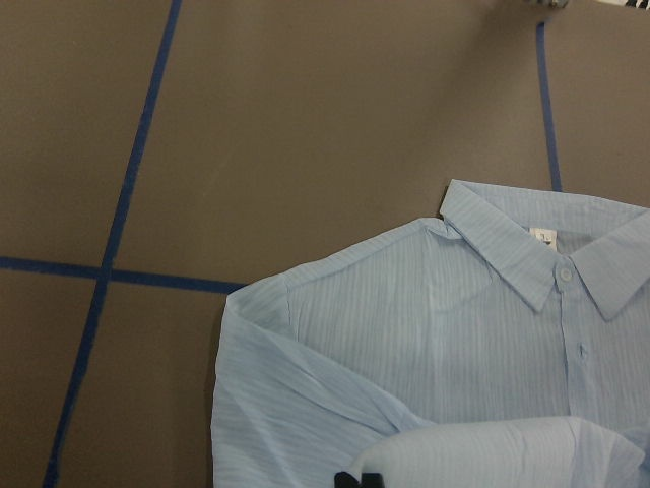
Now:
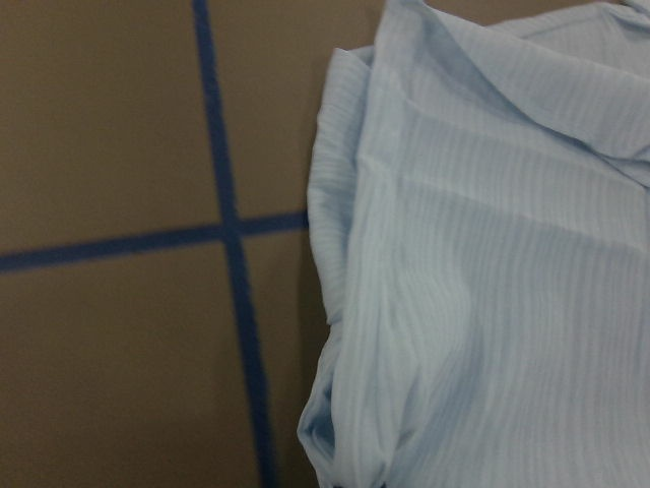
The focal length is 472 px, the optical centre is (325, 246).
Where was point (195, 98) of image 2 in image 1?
[111, 163]
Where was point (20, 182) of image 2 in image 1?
out of view
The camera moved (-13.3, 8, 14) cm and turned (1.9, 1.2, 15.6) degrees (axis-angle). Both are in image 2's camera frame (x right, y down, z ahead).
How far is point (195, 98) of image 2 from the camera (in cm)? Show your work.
Same point in image 1: (111, 163)
Lens distortion: small
With the camera's turn undone = (111, 163) rotated by (-1.9, -1.2, -15.6) degrees = (87, 240)
Parallax in y = 240 - 98 = 142 px
Pixels from centre = 240 - 246 = -6 px
Depth = (focal length * move down - pixels from centre * move ahead) / parallax = (472 * 8 - (-6) * 14) / 142 = (3776 - (-84)) / 142 = 3860 / 142 = 27.2 cm
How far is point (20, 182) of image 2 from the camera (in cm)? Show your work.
Same point in image 1: out of view, so can't triangulate
Depth ~ 24.8 cm
